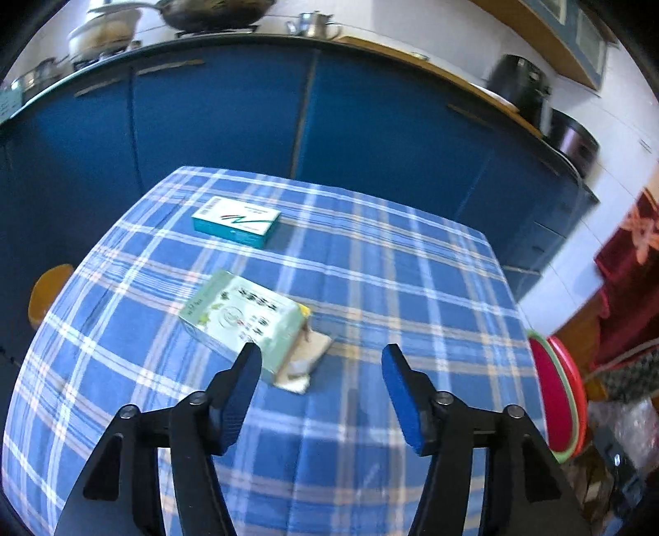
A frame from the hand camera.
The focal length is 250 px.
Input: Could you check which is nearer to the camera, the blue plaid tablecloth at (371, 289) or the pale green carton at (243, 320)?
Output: The pale green carton.
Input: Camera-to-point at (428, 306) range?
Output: About 25.1 centimetres.
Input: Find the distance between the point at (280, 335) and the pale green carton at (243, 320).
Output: About 2.9 centimetres.
